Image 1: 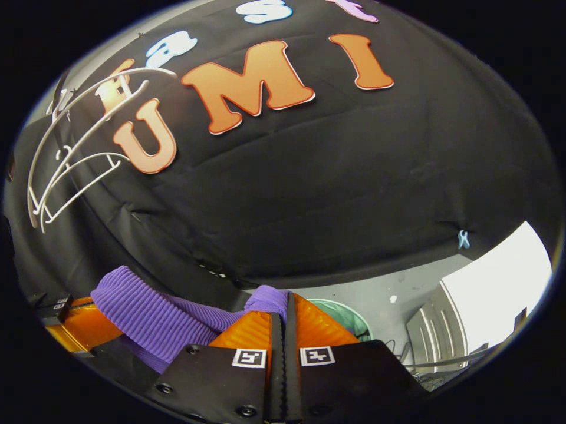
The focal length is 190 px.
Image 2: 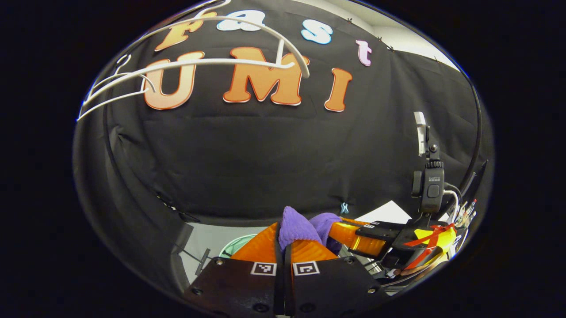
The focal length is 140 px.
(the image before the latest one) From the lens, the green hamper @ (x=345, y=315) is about 21.7 in away.
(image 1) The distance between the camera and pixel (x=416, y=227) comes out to 33.0 in.
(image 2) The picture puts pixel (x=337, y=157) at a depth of 31.8 in.
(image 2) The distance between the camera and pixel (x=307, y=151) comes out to 28.9 in.
